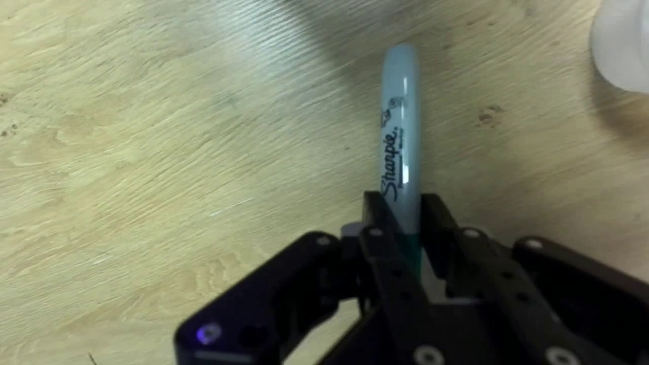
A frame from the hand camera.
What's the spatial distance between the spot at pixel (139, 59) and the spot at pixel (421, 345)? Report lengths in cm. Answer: Roughly 31.2 cm
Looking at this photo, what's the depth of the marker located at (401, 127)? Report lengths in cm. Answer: Roughly 16.6 cm
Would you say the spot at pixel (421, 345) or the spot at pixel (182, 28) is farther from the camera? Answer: The spot at pixel (182, 28)
